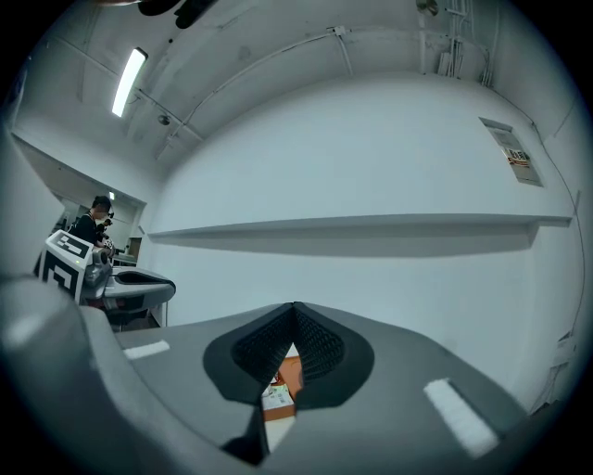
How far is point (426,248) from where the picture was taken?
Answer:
51.0 cm
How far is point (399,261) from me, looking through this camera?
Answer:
55.3 cm
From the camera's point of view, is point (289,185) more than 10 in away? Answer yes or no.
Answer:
yes
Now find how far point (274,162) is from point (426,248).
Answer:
97.0 cm
